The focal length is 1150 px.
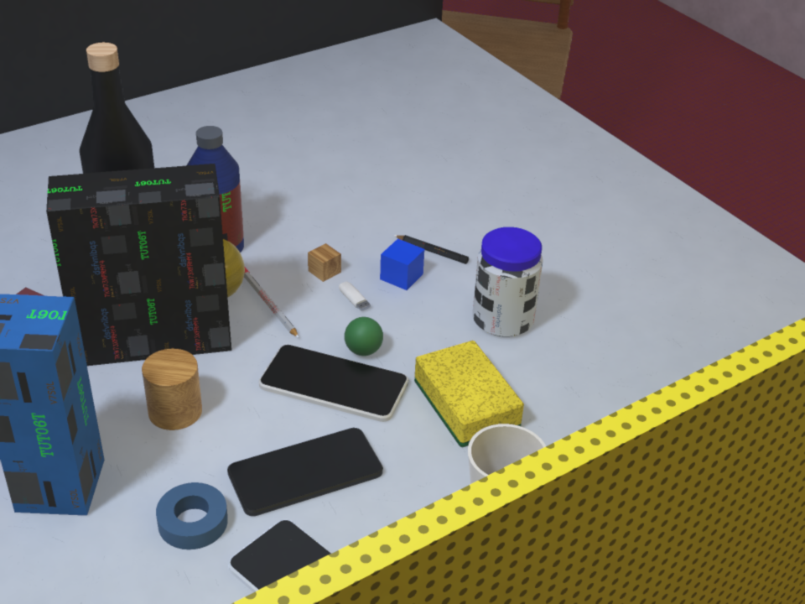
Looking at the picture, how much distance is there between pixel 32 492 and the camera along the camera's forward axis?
105.1cm

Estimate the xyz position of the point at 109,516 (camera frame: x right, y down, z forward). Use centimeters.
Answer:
(-27.4, 20.0, 107.1)

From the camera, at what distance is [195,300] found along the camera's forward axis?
1.20m

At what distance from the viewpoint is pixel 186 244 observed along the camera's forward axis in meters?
1.16

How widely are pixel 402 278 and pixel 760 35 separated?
9.774ft

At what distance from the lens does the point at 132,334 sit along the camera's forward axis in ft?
3.98

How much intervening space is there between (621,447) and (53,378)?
541 mm

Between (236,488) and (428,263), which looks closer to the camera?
(236,488)

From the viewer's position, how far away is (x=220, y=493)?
107.2cm

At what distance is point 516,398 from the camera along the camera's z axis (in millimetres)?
1162

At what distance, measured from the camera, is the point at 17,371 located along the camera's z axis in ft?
3.13

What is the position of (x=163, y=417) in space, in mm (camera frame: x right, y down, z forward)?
(-240, 116, 1149)

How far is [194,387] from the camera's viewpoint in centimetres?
114.3

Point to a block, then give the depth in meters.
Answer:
(402, 264), 1.330 meters

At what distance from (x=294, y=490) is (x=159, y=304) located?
0.25 meters

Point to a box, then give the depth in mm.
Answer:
[46,408], 982 mm

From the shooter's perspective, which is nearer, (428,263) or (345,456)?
(345,456)

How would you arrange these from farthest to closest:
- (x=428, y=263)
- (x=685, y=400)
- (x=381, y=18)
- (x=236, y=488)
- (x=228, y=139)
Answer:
(x=381, y=18), (x=228, y=139), (x=428, y=263), (x=236, y=488), (x=685, y=400)

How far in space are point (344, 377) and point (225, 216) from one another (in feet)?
0.86
